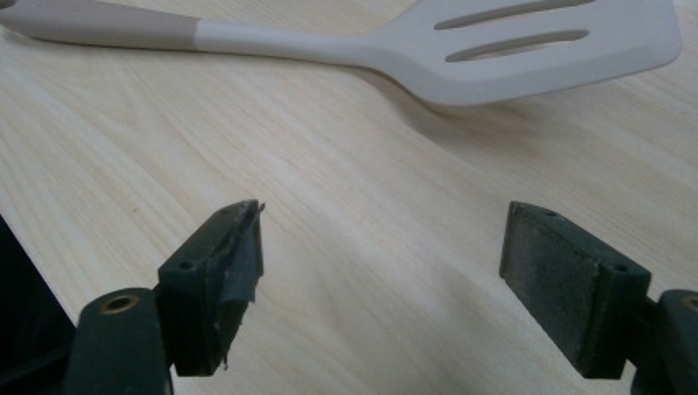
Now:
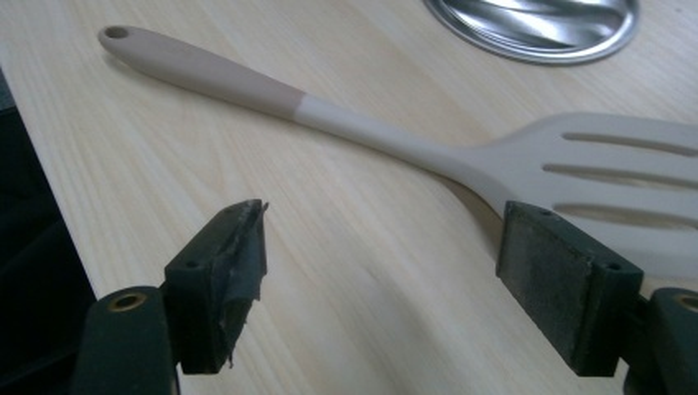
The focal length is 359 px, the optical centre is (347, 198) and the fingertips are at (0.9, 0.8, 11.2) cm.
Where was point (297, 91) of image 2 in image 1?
[190, 18]
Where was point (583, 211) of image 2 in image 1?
[480, 55]
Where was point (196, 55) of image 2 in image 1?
[86, 6]
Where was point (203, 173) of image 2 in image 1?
[115, 112]
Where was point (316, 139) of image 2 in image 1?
[222, 60]
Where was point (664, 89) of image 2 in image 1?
out of view
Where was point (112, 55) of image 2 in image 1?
[8, 28]
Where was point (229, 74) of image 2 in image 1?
[124, 18]
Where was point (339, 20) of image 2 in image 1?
out of view
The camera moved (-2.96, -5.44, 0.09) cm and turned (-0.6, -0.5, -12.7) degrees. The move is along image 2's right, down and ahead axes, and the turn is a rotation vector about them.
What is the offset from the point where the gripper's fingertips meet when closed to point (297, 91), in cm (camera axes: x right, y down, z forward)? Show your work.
Match in image 1: (190, 18)
Lens distortion: small
With the camera's turn undone = (190, 18) rotated by (0.6, 0.5, 12.7) degrees = (237, -16)
Disparity in y = -16 − 91 = -107 px
Pixels from centre = -16 − 198 = -214 px
Depth = (focal length × move down − pixels from centre × move ahead) / disparity = (359 × (-5.44) − (-214) × 0.09) / (-107) = (-1952.96 − (-19.26)) / (-107) = -1933.7 / (-107) = 18.1 cm
Right of the camera = (x − centre x) × depth / focal length = (297 − 347) × 18.1 / 359 = -2.5 cm
Down from the camera = (y − centre y) × depth / focal length = (91 − 198) × 18.1 / 359 = -5.4 cm
Offset = (right, down, depth) − fingertips = (-2.5, -5.4, 18.1) − (0.9, 0.8, 11.2) = (-3.4, -6.2, 6.9) cm
Would the fingertips close on that exact spot? no
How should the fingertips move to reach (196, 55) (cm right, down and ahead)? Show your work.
Match in image 1: (86, 6)
Lens distortion: small
With the camera's turn undone = (86, 6) rotated by (0.6, 0.5, 12.7) degrees = (138, -50)
Disparity in y = -50 − 55 = -105 px
Pixels from centre = -50 − 198 = -248 px
Depth = (focal length × move down − pixels from centre × move ahead) / disparity = (359 × (-5.44) − (-248) × 0.09) / (-105) = (-1952.96 − (-22.32)) / (-105) = -1930.64 / (-105) = 18.4 cm
Right of the camera = (x − centre x) × depth / focal length = (196 − 347) × 18.4 / 359 = -7.7 cm
Down from the camera = (y − centre y) × depth / focal length = (55 − 198) × 18.4 / 359 = -7.3 cm
Offset = (right, down, depth) − fingertips = (-7.7, -7.3, 18.4) − (0.9, 0.8, 11.2) = (-8.6, -8.1, 7.2) cm
Would the fingertips close on that exact spot? no
